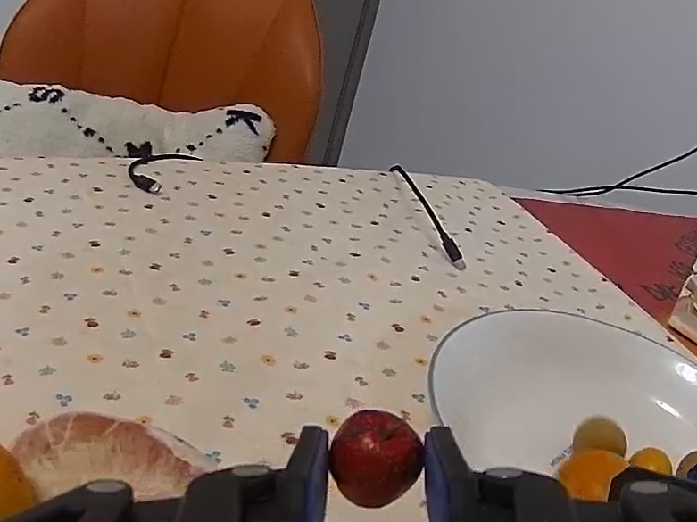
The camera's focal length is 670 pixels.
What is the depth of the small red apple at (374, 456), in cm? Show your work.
Actual size ≈ 2.3 cm
Opposite edges: (340, 491), (408, 423)
Size in the image = √((408 - 340)² + (491 - 423)²) = 96 px
Distance = focal length · actual size / size in the image = 670 · 2.3 / 96 = 16.1 cm
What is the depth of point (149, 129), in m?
0.82
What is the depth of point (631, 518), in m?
0.09
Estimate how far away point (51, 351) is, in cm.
29.3
